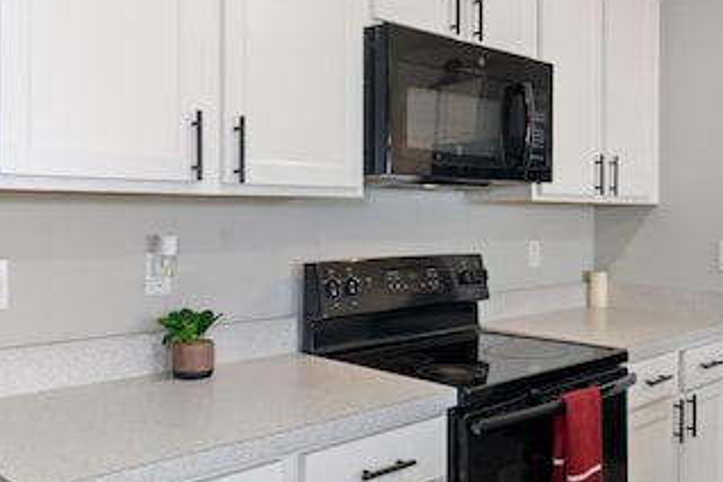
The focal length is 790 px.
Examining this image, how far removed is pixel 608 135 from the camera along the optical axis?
9.49 feet

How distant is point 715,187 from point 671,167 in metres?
0.20

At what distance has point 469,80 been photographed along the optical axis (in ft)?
7.36

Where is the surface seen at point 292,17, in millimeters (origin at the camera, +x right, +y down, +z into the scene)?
(-164, -540, 1908)

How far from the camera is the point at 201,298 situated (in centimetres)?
212

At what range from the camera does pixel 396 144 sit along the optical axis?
6.72 feet

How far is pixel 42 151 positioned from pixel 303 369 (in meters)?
0.85

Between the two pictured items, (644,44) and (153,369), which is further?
(644,44)

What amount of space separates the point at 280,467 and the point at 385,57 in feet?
3.49

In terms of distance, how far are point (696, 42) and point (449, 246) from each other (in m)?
1.34

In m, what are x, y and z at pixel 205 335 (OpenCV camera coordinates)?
(-0.40, 0.25, 2.09)

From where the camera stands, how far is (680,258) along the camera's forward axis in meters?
3.12

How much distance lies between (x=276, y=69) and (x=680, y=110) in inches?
76.5

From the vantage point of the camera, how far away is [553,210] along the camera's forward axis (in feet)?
10.6

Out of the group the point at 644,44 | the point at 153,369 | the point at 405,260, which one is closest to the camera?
the point at 153,369

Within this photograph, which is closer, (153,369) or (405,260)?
(153,369)

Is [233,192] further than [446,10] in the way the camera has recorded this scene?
No

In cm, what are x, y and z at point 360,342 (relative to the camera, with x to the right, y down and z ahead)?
(0, 30, 236)

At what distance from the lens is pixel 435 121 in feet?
7.08

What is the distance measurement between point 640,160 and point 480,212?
2.34 feet

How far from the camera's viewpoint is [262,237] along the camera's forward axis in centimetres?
225

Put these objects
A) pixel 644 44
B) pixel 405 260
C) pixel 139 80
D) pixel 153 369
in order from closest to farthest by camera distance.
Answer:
pixel 139 80
pixel 153 369
pixel 405 260
pixel 644 44

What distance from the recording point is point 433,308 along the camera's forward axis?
2582 millimetres
